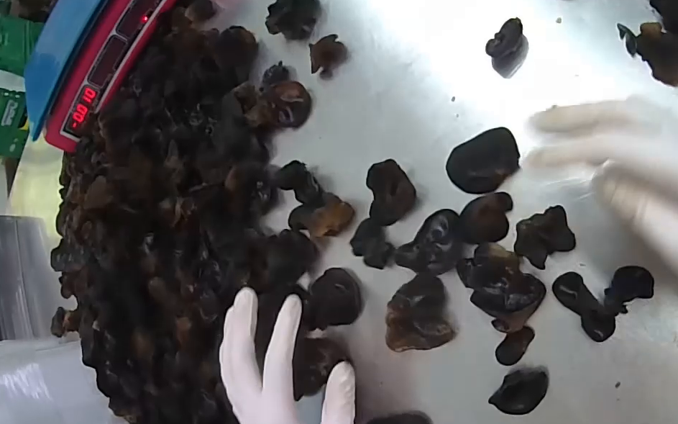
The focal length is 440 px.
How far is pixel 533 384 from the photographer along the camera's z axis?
246mm

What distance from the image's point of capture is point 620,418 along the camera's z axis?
0.218 metres

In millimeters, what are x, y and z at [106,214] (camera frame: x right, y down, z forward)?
(-230, -8, 392)

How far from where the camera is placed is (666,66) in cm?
22.9

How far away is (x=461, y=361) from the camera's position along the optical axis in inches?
11.09

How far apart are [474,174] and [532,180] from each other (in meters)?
0.039

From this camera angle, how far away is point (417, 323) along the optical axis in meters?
0.288

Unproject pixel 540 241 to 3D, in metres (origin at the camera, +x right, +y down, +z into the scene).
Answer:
(0.122, 0.016, 0.249)

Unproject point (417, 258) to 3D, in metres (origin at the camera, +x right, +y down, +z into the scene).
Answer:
(0.053, 0.031, 0.293)

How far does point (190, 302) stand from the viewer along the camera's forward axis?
0.362 m

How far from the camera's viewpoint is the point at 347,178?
35.8 centimetres

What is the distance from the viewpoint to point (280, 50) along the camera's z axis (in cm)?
41.5

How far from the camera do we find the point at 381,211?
1.038ft
